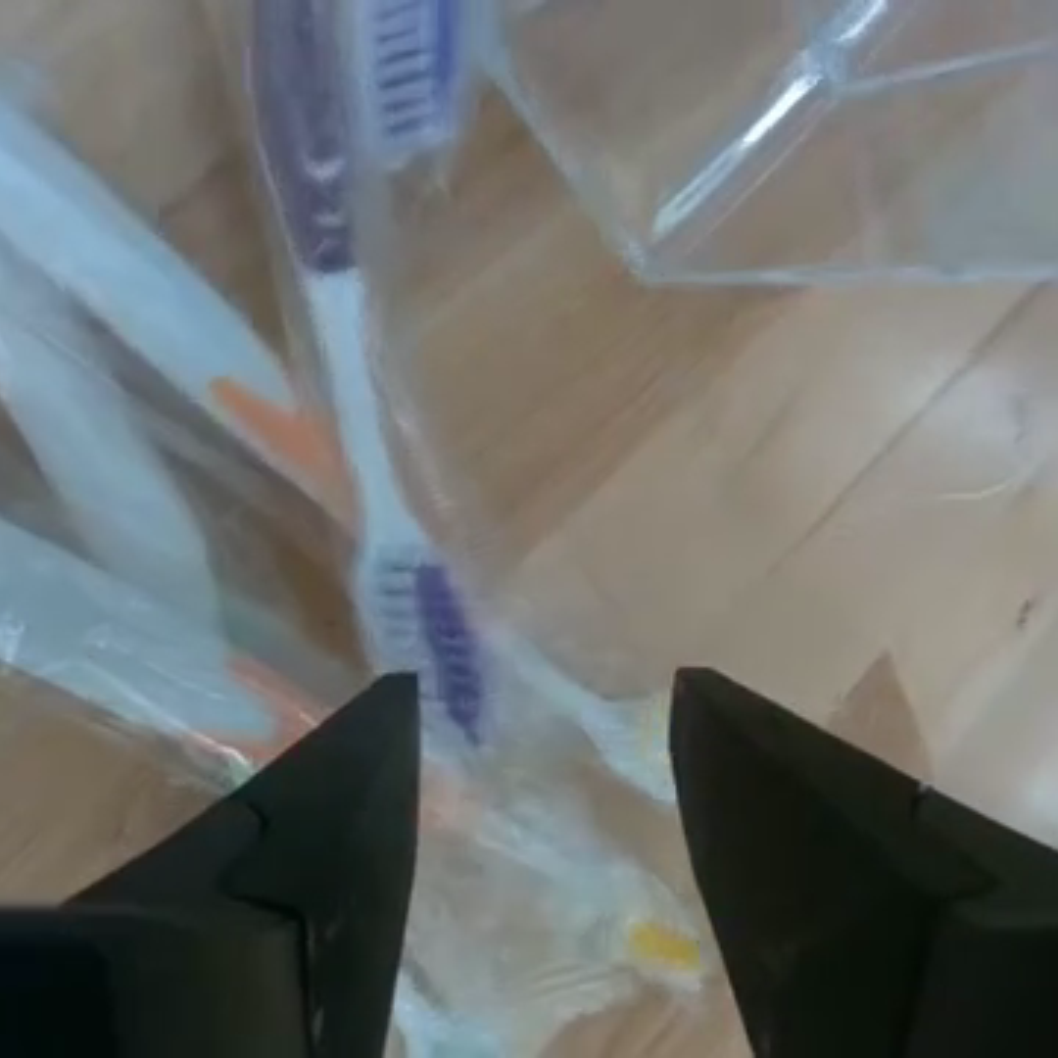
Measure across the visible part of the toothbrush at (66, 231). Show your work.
True span: about 1.2 cm
Edge pixels: (38, 264), (106, 187)
Apparent span = sqrt((106 - 38)^2 + (264 - 187)^2) = 103 px
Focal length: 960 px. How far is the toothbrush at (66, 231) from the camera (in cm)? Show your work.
Depth = focal length * true span / apparent span = 960 * 1.2 / 103 = 11.2 cm
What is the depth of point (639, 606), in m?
0.176
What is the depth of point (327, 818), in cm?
6.9
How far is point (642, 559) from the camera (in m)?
0.174
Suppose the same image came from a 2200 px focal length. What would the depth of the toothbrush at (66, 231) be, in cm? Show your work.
Depth = focal length * true span / apparent span = 2200 * 1.2 / 103 = 25.6 cm
